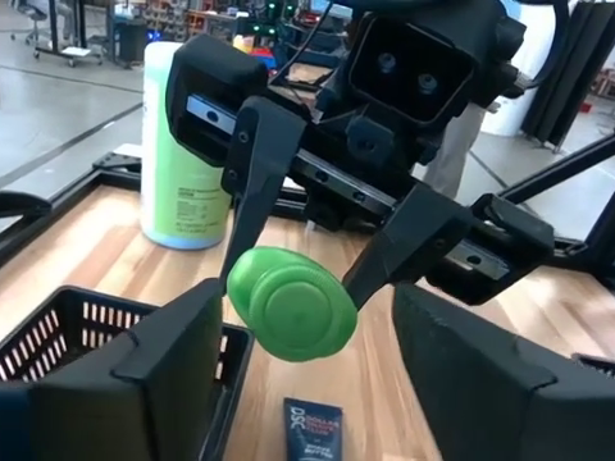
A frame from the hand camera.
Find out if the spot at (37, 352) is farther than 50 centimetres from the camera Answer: no
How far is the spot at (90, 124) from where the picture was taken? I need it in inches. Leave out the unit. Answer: 130.7
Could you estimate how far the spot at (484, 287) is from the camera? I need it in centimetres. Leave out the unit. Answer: 20.8
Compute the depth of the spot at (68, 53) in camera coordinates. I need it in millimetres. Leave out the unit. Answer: 4883
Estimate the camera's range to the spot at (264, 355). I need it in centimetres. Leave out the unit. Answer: 35.9
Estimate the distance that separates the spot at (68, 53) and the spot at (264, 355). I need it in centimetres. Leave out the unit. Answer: 586.1
